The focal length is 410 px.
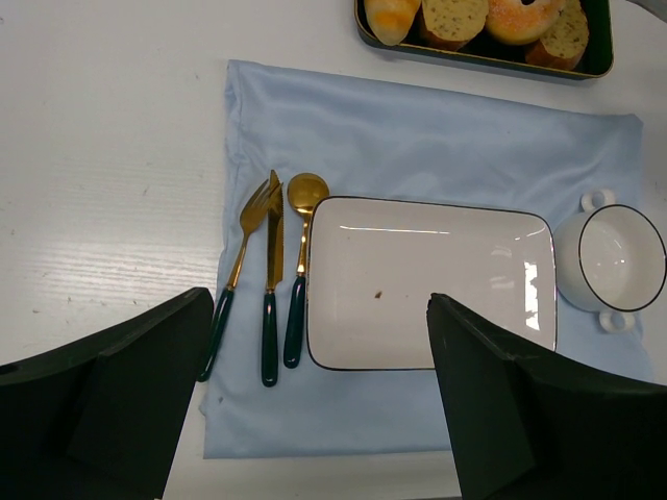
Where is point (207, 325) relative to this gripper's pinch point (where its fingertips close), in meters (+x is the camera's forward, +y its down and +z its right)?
(0.001, 0.010, -0.040)

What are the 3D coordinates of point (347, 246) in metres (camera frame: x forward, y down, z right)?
(0.384, -0.007, 0.013)

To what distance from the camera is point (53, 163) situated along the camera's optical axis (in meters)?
0.350

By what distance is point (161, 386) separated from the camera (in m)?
0.108

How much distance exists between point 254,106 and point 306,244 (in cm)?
13.7

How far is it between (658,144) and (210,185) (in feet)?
1.754

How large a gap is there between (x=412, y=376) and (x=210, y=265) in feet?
0.705

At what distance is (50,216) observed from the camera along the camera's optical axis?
34.4 cm

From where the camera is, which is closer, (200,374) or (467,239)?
(200,374)

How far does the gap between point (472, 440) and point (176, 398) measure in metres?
0.083

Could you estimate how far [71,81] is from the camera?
362 millimetres

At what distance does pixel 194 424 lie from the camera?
347mm

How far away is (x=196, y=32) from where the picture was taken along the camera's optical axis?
1.286ft

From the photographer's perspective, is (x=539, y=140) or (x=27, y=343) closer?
(x=27, y=343)

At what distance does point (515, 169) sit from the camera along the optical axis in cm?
43.8

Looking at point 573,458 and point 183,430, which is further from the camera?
point 183,430

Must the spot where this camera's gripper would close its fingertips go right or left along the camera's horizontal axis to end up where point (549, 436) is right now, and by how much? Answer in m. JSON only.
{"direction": "right", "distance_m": 0.042}

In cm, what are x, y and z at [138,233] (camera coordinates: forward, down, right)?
(35.7, -1.8, -17.1)

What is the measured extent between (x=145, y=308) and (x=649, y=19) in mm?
688

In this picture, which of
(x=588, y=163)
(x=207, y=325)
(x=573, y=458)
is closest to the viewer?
(x=573, y=458)

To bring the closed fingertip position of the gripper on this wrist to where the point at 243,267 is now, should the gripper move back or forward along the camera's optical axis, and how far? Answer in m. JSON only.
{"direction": "forward", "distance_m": 0.217}

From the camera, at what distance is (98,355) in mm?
83

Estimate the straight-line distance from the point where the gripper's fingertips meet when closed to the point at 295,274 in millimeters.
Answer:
230

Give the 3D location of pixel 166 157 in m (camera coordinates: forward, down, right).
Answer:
(0.371, -0.087, -0.152)

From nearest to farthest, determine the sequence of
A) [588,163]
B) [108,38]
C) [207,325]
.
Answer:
[207,325] → [108,38] → [588,163]

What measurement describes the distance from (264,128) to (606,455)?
14.66 inches

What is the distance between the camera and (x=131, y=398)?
0.303 feet
